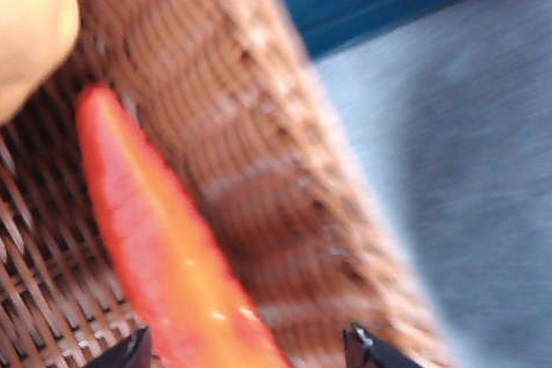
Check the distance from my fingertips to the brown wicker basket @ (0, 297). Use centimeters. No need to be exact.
Estimated at 8 centimetres.
